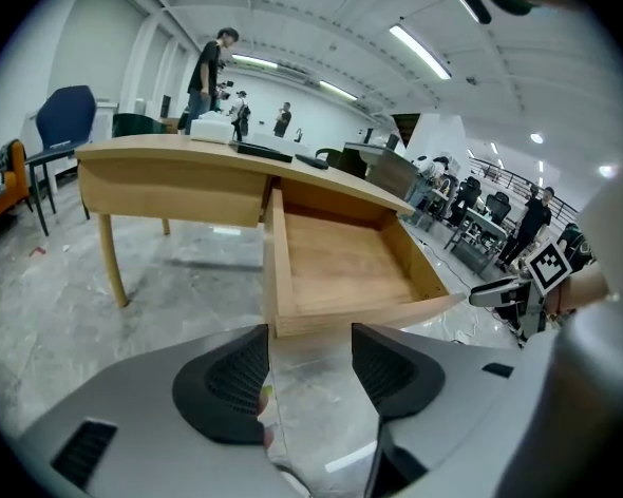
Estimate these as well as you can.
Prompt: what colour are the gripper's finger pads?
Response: black

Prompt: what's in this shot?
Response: A fisheye view past gripper jaws of a wooden desk with an open, empty drawer, in a large white workspace with people and office chairs in the background.

Prompt: So how far away from us is the point at x=331, y=387 in this picture, in centimetres?
Response: around 36.4 cm

